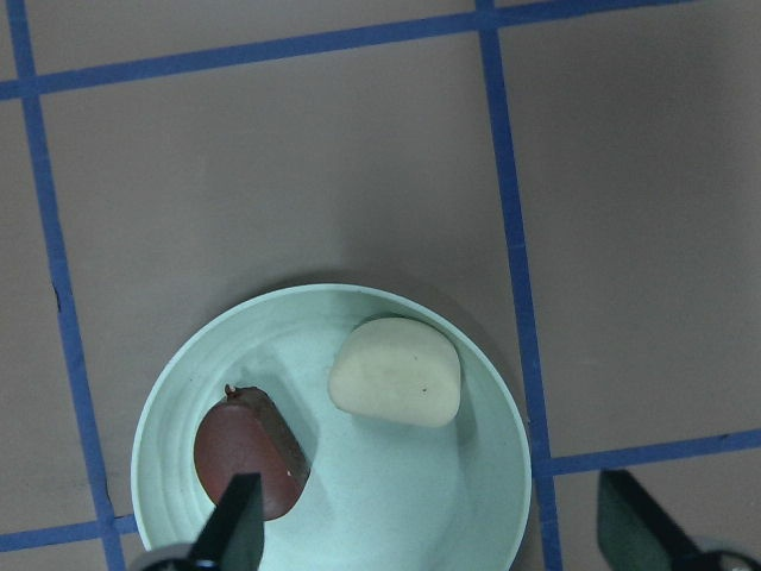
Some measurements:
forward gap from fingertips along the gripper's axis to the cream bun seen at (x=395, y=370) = 0.092 meters
